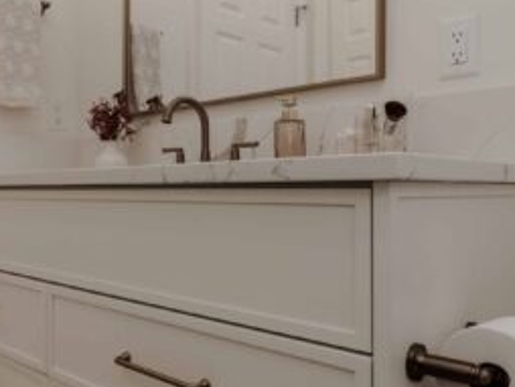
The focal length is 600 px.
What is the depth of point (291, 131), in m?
1.381
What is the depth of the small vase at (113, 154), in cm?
188.3
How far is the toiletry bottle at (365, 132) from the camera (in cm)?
127.9
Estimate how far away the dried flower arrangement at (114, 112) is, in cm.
190.6
